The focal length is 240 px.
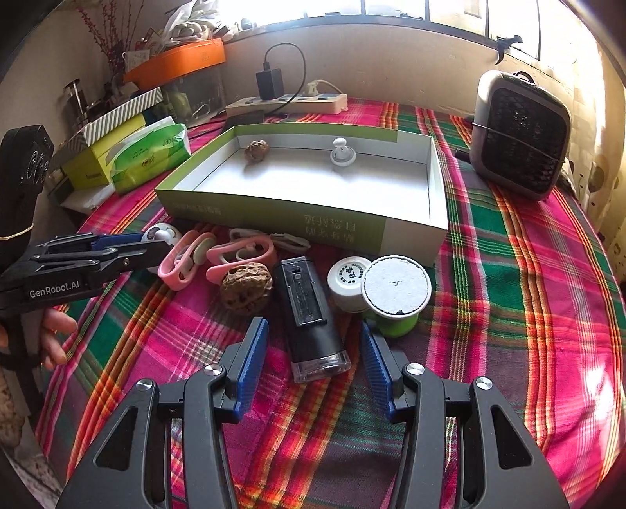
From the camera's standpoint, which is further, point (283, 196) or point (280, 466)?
point (283, 196)

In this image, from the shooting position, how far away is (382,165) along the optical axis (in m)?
0.226

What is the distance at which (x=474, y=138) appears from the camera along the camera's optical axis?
0.634 feet

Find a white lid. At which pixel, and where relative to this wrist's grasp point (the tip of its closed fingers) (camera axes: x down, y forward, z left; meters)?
(395, 291), offset (-0.023, -0.024, -0.037)

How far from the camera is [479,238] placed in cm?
15.9

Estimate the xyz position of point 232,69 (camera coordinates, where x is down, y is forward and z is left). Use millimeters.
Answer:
(-522, 467, 214)

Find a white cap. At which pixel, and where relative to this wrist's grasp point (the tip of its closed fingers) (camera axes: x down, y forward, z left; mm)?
[346, 280], offset (-27, -5, -17)

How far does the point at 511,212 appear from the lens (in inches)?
6.85

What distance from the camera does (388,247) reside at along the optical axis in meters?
0.145

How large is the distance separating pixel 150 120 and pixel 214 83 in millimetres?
199

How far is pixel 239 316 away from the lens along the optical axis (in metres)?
0.139

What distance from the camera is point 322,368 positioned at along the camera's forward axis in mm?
97

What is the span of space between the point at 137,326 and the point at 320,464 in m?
0.149

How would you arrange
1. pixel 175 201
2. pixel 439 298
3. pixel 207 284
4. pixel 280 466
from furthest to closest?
pixel 175 201 → pixel 207 284 → pixel 439 298 → pixel 280 466

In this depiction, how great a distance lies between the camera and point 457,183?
8.21 inches

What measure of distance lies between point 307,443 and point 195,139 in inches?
18.42

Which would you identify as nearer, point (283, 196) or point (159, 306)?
point (159, 306)

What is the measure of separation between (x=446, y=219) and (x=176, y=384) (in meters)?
0.156

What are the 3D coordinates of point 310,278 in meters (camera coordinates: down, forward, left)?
(0.008, 0.126, 0.001)

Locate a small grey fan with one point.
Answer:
[520, 133]
